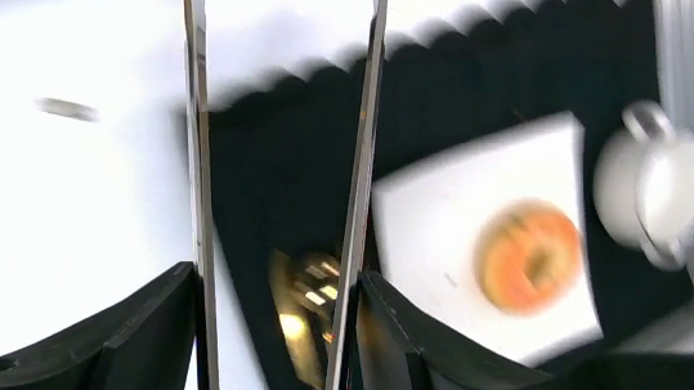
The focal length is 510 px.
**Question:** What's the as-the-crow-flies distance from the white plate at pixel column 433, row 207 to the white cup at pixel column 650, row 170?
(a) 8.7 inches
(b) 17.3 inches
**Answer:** (a) 8.7 inches

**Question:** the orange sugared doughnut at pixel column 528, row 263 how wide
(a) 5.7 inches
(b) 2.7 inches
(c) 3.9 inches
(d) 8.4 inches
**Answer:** (c) 3.9 inches

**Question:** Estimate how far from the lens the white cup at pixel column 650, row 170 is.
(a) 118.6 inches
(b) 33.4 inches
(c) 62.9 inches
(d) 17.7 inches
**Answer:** (d) 17.7 inches

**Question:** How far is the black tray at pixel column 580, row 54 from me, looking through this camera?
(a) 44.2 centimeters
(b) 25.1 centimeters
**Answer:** (a) 44.2 centimeters

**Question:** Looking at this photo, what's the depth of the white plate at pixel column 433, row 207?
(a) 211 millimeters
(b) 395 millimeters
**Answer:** (b) 395 millimeters

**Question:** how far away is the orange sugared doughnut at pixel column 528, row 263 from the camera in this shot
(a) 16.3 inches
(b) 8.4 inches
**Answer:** (a) 16.3 inches

